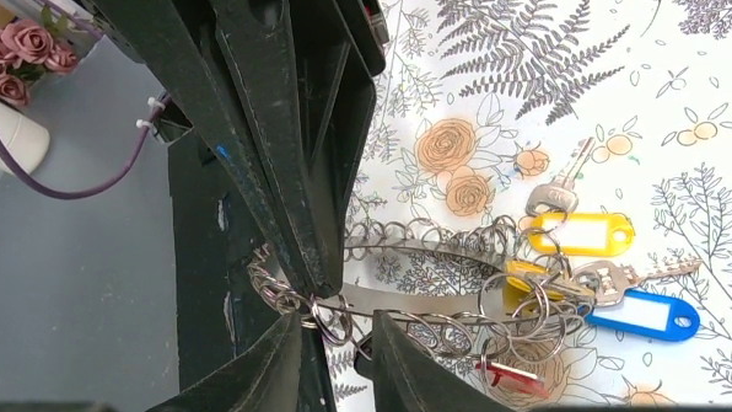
[INFO] fingertips to the blue tag located at <642, 314>: 16cm
[INFO] the bare silver key located at <555, 194> distance (gripper tips): 17cm
